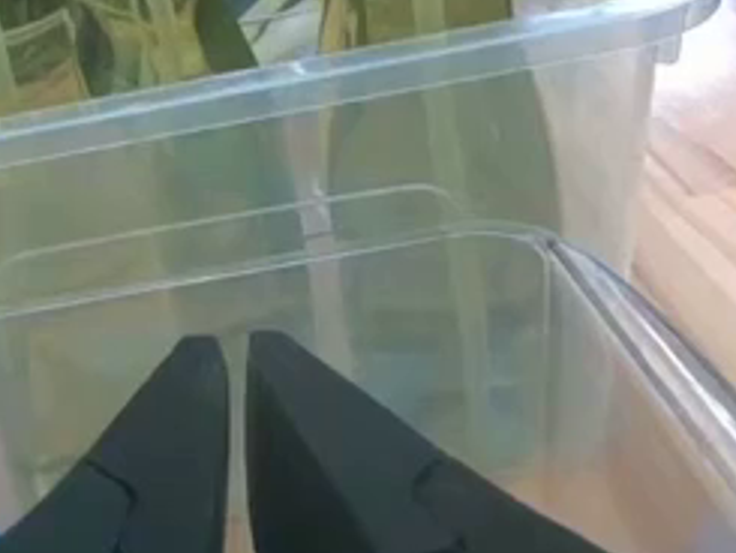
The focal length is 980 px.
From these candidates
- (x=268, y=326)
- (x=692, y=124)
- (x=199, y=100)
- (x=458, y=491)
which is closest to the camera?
(x=458, y=491)

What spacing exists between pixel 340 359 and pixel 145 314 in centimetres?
5.7

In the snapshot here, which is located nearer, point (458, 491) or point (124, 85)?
point (458, 491)

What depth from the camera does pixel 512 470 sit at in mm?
320

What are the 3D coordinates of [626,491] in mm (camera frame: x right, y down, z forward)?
(72, 62, 311)

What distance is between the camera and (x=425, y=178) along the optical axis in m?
0.248

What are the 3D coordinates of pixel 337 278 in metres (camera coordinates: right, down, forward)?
(-0.009, 0.000, 0.262)

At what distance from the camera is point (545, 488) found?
0.314m

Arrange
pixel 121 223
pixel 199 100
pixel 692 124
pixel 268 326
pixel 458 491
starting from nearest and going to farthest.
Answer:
pixel 458 491
pixel 199 100
pixel 121 223
pixel 268 326
pixel 692 124

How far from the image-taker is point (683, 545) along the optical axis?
0.965ft

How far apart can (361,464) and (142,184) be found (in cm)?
16.9

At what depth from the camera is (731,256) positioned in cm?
41.2

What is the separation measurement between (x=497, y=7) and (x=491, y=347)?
0.093 meters

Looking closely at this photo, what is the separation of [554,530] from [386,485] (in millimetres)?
11

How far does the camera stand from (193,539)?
0.205 feet

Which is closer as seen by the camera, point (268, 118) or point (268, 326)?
point (268, 118)

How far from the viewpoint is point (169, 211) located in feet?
0.783

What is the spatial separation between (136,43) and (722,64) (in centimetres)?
38.3

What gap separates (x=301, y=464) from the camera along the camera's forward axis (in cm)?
7.9

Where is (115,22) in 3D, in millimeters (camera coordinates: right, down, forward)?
(-73, -74, 273)

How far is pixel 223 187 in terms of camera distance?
23.7 centimetres

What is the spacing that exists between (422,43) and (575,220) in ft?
0.226
